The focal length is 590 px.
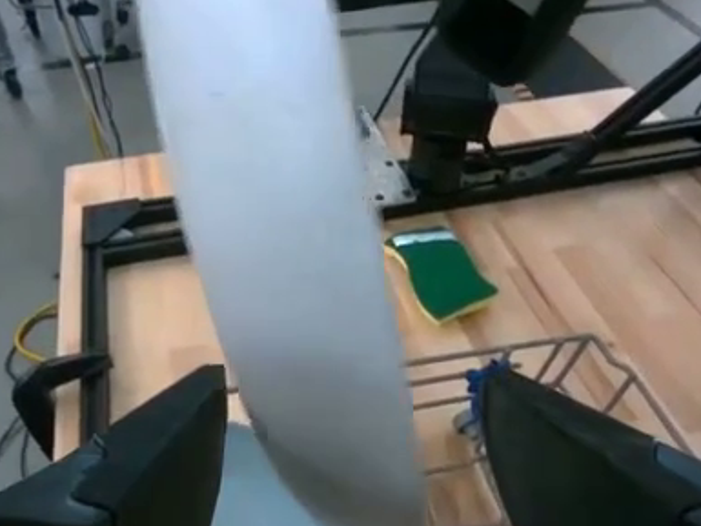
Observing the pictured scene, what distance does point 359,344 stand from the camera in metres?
0.09

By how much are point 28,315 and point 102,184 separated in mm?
1075

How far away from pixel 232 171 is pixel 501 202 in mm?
617

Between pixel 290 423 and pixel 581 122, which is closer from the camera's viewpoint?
pixel 290 423

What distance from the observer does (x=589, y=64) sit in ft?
8.34

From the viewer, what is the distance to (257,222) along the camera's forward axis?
8.3 centimetres

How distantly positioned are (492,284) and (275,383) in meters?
0.48

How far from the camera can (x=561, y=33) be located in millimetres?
223

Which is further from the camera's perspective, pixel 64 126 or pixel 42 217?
pixel 64 126

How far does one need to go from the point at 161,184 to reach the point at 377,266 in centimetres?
61.7

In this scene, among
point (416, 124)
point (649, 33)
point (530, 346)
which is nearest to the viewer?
point (530, 346)

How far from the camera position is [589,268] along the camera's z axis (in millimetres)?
606

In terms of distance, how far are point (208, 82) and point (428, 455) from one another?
1.368ft

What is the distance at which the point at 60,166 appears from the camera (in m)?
1.96

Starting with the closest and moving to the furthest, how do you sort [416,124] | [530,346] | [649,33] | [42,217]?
[530,346] → [416,124] → [42,217] → [649,33]

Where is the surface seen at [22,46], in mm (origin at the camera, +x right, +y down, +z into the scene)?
(-1445, -957, 2508)

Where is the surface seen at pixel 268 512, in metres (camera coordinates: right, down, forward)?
(-0.046, 0.139, 0.321)

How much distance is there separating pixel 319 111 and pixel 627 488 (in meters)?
0.06

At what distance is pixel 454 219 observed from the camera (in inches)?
25.44

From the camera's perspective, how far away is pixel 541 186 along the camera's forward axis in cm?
67.4

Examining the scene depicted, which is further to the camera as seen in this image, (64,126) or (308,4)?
(64,126)

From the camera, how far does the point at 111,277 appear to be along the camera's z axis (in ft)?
1.83

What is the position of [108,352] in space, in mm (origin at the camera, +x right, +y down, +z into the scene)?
(-202, 74, 473)
